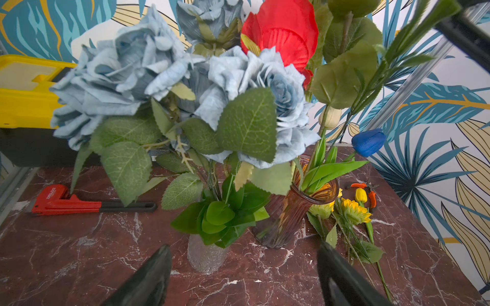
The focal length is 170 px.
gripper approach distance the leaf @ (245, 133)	22mm
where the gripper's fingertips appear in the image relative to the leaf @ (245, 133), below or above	below
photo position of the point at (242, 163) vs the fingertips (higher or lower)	higher
